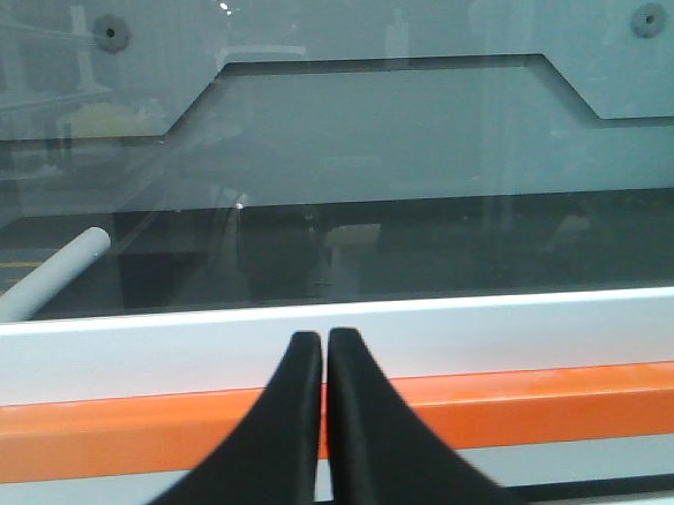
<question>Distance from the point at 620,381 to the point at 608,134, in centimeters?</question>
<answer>It comes to 79.6 centimeters.</answer>
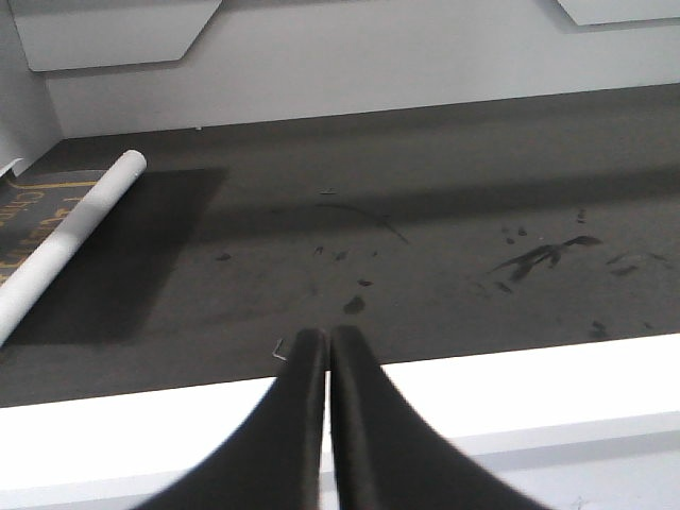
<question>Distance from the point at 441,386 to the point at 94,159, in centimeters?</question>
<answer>It comes to 71.7 centimeters.</answer>
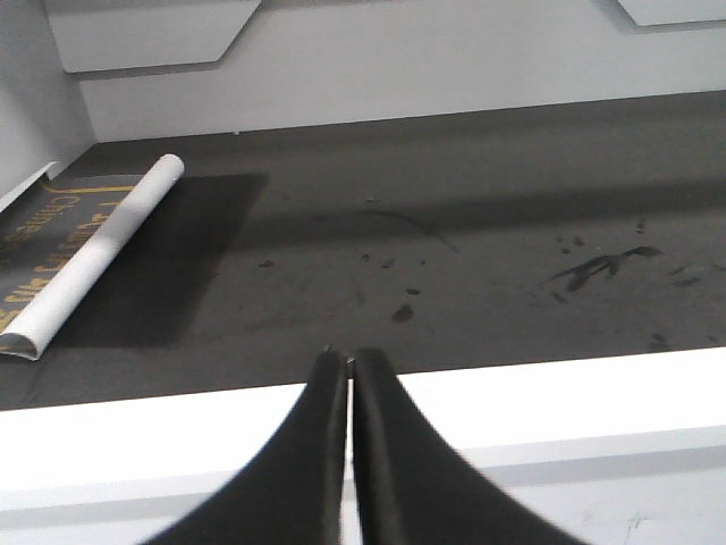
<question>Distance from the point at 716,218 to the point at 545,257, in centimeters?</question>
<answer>It comes to 20.0 centimeters.</answer>
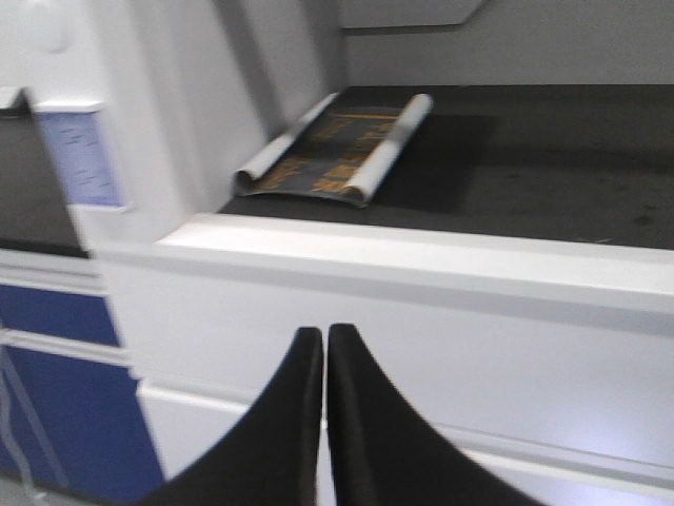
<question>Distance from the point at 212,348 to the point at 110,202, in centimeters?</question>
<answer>It comes to 21.6 centimeters.</answer>
